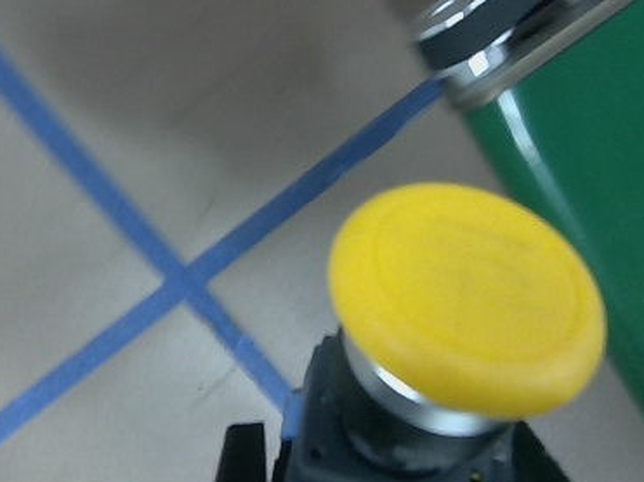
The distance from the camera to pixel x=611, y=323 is 25.0 cm.
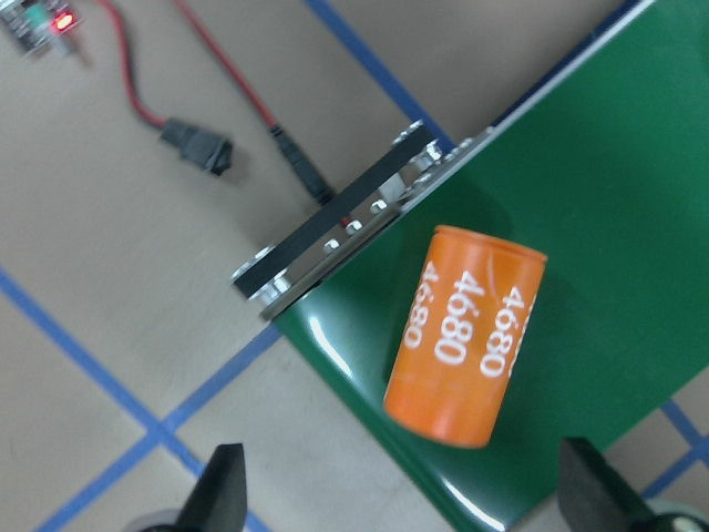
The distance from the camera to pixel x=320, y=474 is 31.3 cm.
